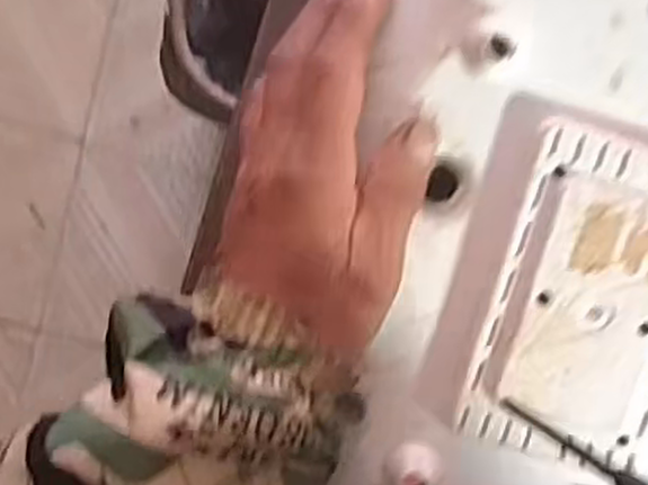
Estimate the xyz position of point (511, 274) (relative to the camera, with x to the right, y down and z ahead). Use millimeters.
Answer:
(76, 13, 350)

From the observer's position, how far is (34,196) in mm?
1321

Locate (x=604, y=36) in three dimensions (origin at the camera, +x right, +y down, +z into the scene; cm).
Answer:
(10.9, -7.9, 34.0)

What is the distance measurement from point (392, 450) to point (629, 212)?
14.0cm

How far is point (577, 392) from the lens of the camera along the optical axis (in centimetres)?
35.3

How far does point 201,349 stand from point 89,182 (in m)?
1.051

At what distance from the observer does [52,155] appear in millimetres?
1323

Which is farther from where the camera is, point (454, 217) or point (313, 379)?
point (454, 217)

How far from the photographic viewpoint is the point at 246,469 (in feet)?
1.084

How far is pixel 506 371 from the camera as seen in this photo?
0.354 meters

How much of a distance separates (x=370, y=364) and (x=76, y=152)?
1.036 m

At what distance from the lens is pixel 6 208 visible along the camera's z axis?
52.04 inches

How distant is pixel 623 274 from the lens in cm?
34.1

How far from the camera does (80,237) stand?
1.329 metres

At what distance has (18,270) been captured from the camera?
1.324m

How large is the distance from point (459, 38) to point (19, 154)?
42.82 inches

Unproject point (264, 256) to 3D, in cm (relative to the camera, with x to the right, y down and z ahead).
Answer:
(-2.1, 0.6, 33.2)

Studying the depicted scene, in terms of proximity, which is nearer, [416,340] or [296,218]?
[296,218]

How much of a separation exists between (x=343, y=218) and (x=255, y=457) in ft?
0.312

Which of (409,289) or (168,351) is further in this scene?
(409,289)

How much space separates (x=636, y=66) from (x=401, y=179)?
4.00 inches
